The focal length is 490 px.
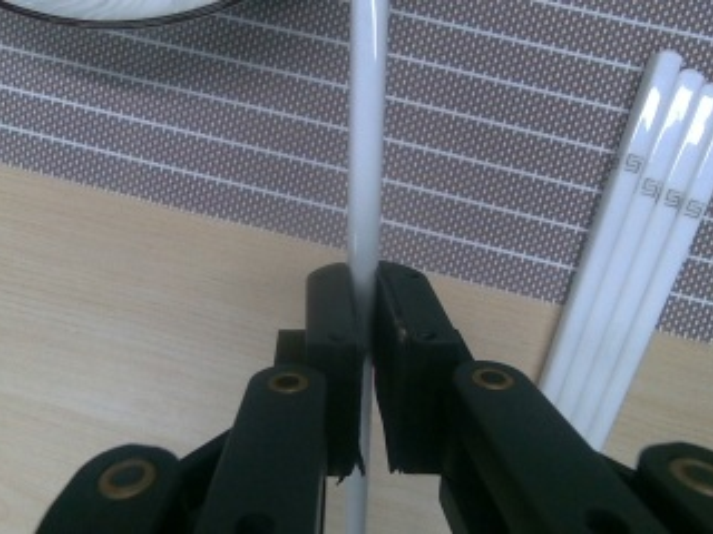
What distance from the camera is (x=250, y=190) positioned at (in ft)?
0.524

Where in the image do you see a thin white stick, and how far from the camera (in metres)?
(366, 134), 0.087 metres

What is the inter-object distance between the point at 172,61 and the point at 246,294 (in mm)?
81

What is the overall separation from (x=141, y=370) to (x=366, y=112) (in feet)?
0.427

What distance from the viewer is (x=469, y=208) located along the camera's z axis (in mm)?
161

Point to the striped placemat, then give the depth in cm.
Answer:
(123,123), 15.7 cm

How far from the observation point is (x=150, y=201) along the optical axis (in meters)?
0.160

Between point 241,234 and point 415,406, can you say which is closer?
point 415,406

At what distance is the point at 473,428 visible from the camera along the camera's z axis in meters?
0.065

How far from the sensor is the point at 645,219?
154 mm

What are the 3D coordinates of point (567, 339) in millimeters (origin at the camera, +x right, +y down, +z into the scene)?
(67, 23, 160)

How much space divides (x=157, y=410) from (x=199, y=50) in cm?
12.6

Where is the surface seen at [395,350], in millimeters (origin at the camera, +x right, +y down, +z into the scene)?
(6, 14, 80)

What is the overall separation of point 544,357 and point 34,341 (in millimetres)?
179

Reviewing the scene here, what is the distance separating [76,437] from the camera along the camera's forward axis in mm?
170

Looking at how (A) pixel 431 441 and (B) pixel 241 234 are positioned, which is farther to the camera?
(B) pixel 241 234

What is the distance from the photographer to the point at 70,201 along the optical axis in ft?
0.524

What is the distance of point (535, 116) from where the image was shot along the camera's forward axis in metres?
0.158
